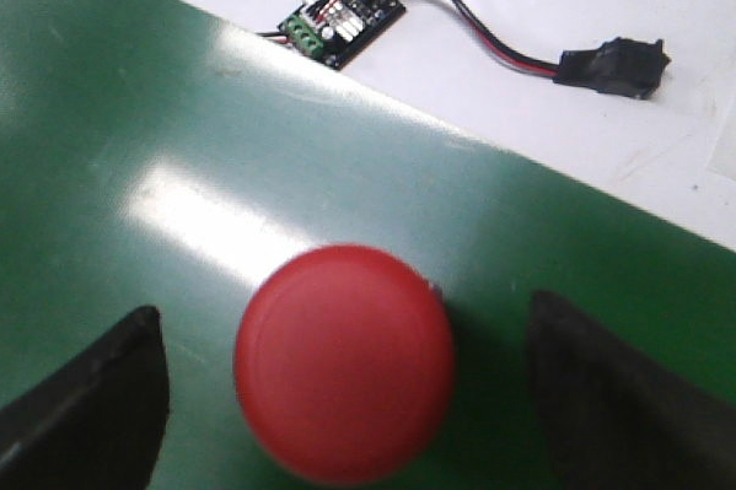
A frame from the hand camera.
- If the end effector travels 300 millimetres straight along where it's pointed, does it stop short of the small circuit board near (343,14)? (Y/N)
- N
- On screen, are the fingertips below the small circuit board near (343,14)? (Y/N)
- Y
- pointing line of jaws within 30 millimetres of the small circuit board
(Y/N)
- N
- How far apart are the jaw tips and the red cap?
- ~13 millimetres
